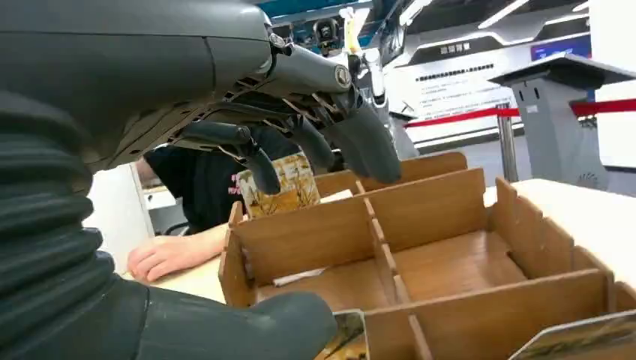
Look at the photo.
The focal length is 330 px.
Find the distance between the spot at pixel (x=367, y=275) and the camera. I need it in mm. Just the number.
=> 230
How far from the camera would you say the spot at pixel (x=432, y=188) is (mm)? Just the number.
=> 227
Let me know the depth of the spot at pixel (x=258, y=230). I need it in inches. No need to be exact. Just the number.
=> 9
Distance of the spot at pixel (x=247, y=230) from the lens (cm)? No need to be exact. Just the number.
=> 23
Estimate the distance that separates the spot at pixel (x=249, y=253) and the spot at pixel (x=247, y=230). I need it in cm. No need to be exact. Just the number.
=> 2
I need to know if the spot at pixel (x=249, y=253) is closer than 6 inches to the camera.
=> no
